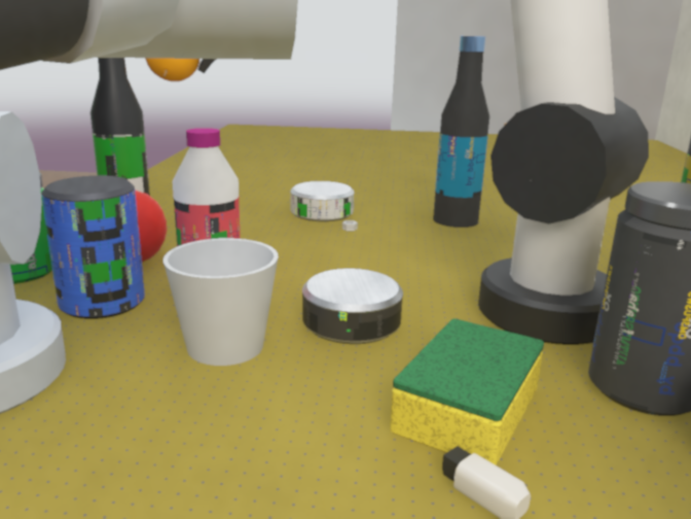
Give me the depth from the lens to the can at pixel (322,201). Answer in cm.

~79.7 cm.

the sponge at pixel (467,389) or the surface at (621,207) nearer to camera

The sponge at pixel (467,389).

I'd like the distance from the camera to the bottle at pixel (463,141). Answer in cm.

~76.5 cm.

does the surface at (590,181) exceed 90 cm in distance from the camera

No.

